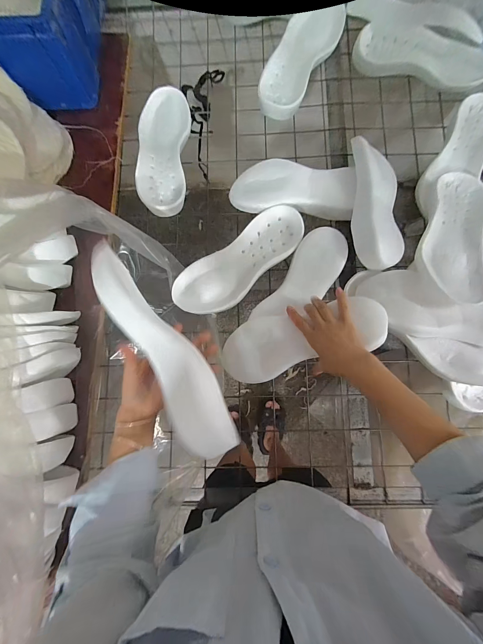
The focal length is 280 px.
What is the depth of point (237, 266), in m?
0.550
